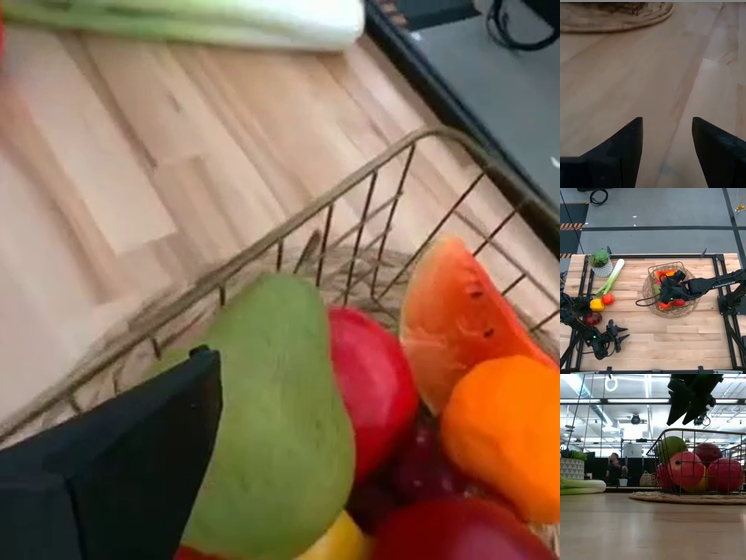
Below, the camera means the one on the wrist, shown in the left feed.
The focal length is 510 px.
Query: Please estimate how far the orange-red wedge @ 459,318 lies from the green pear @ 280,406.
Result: 13.2 cm
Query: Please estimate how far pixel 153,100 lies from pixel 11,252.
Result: 14.9 cm
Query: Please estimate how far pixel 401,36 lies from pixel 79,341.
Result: 36.9 cm
